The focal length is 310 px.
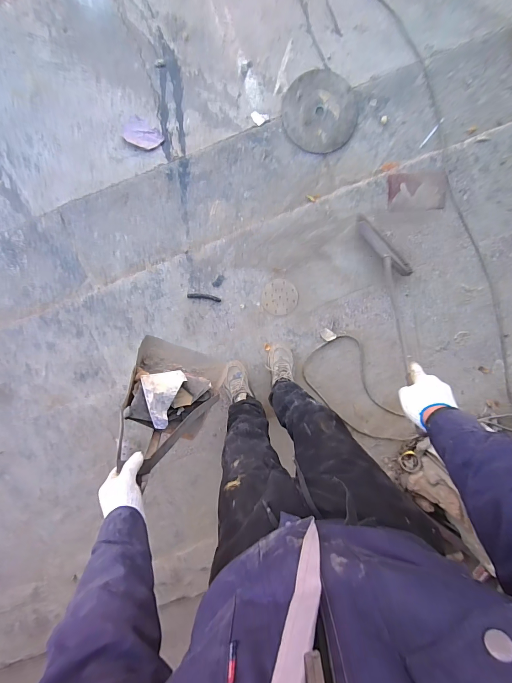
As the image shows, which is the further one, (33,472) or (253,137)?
(33,472)

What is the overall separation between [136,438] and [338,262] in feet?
3.587

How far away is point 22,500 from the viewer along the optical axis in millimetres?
1327

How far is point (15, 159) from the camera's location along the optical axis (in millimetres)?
1173

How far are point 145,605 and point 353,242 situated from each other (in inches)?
47.60

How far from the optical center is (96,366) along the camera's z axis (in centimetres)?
125.7

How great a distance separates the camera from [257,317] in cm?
125.3

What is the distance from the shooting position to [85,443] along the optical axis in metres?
1.305

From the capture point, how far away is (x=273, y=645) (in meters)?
0.205

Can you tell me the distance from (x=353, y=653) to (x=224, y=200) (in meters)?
1.245

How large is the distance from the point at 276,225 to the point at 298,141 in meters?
0.306

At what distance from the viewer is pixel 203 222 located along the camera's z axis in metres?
1.192

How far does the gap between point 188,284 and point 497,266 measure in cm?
124.3

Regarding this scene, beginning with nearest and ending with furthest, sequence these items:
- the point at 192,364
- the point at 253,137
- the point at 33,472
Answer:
1. the point at 192,364
2. the point at 253,137
3. the point at 33,472

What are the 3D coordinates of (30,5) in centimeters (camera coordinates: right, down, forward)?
(-85.1, -126.9, 117.9)

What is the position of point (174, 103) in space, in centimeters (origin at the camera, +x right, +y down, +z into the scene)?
(-30.3, -88.6, 116.2)

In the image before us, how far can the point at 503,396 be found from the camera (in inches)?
54.05

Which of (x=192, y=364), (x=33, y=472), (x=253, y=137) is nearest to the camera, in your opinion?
(x=192, y=364)

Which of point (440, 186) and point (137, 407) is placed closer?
point (137, 407)

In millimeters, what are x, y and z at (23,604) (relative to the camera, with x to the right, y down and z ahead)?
(-1083, 1224, 1453)

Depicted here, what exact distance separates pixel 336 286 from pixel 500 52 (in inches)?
40.49

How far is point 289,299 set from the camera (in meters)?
1.249
